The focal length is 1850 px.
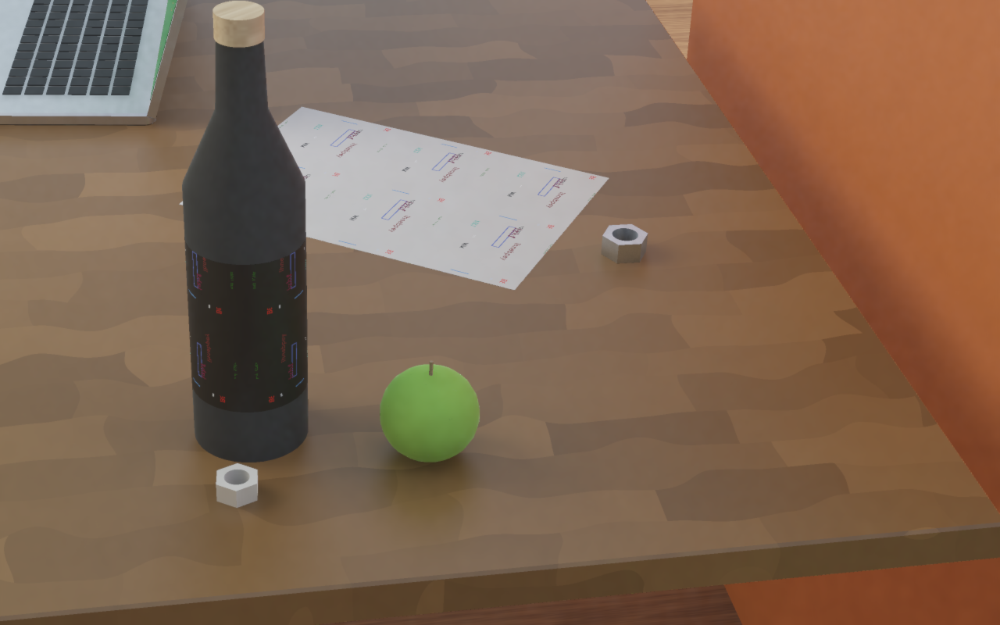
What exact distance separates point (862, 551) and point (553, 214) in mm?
454

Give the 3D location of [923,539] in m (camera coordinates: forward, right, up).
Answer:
(1.185, 0.272, -0.146)

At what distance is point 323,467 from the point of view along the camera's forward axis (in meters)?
1.210

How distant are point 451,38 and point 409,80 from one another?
0.110m

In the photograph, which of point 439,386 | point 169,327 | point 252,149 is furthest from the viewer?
point 169,327

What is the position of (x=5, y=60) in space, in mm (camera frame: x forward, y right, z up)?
(1702, -455, 232)

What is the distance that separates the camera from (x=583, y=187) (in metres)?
1.564

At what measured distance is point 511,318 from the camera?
4.525ft

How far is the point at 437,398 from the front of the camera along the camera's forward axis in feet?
3.892

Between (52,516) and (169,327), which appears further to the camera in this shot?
(169,327)

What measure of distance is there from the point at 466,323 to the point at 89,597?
0.389 m

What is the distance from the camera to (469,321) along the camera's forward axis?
137.3 cm

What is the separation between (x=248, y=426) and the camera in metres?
1.196

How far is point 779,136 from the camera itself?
72.93 inches

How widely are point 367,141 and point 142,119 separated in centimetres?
19.9

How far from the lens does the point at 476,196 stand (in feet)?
5.057

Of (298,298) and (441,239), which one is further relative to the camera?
(441,239)

